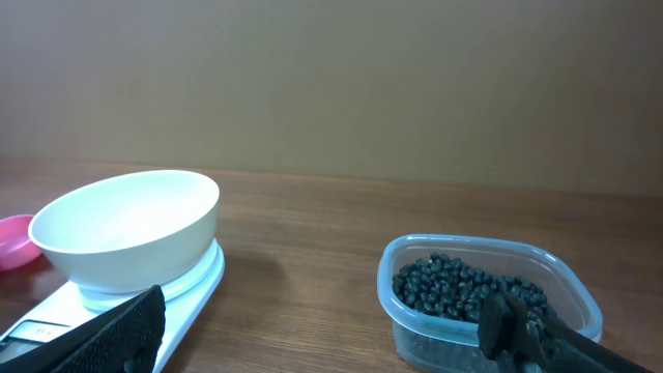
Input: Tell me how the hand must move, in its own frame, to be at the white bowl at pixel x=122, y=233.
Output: Left: 24.0 centimetres; down: 14.0 centimetres; forward: 25.6 centimetres.
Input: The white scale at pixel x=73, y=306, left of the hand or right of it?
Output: Left.
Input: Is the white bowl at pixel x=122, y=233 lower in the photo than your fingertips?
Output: Nope.
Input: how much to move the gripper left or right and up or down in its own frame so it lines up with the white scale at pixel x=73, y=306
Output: Left: 24.3 centimetres; down: 16.4 centimetres.
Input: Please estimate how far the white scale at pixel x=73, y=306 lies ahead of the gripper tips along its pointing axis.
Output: 16.6 centimetres.
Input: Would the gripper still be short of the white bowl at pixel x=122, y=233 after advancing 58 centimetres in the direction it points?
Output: Nope.
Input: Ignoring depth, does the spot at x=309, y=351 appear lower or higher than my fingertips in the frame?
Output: Lower.
